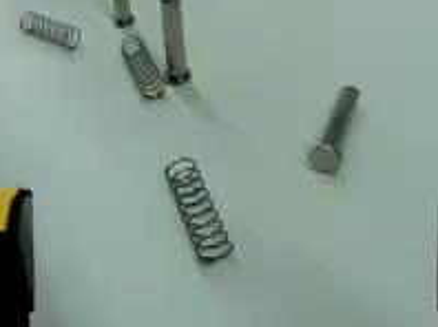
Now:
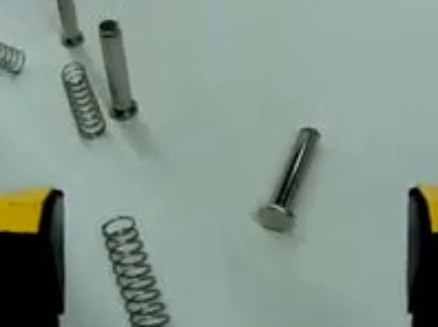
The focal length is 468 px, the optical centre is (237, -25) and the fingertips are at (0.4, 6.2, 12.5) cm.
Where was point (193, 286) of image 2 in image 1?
[249, 223]
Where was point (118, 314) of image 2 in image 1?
[178, 251]
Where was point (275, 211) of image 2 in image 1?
[324, 150]
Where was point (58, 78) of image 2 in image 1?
[116, 50]
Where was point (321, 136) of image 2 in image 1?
[360, 96]
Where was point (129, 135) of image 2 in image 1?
[184, 99]
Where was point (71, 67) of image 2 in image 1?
[129, 39]
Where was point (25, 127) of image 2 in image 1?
[82, 94]
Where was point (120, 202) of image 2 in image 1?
[179, 152]
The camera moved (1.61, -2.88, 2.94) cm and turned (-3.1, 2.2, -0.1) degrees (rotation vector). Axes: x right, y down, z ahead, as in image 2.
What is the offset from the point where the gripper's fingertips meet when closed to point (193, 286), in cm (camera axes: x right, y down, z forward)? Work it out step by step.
In image 1: (249, 223)
Lens distortion: too large to triangulate
Depth ~ 15.8 cm
Right of the camera ~ -1.8 cm
Down from the camera ~ 12.6 cm
From the fingertips = (right, down, depth) - fingertips = (-1.8, 12.6, 15.8) - (0.4, 6.2, 12.5) = (-2.2, 6.4, 3.3) cm
Between the fingers? no
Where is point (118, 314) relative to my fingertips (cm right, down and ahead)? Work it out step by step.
In image 1: (178, 251)
Lens distortion: too large to triangulate
Depth ~ 14.3 cm
Right of the camera ~ -4.6 cm
Down from the camera ~ 13.3 cm
From the fingertips = (right, down, depth) - fingertips = (-4.6, 13.3, 14.3) - (0.4, 6.2, 12.5) = (-5.0, 7.1, 1.8) cm
Between the fingers? no
